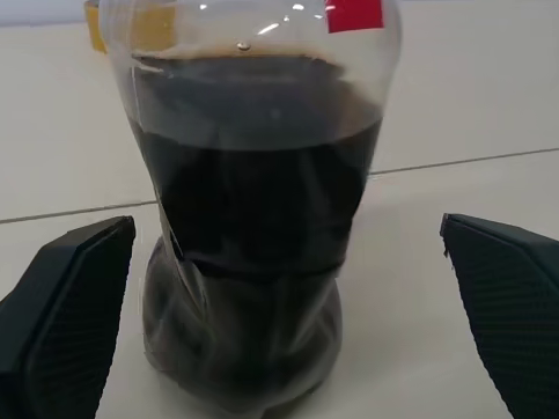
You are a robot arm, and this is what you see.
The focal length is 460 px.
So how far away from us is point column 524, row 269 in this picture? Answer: 7.7 cm
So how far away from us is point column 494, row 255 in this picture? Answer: 8.4 cm
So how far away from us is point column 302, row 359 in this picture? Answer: 11.4 cm
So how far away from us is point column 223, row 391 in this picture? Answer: 11.0 cm
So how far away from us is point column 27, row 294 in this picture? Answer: 6.5 cm
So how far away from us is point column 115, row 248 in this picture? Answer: 8.5 cm
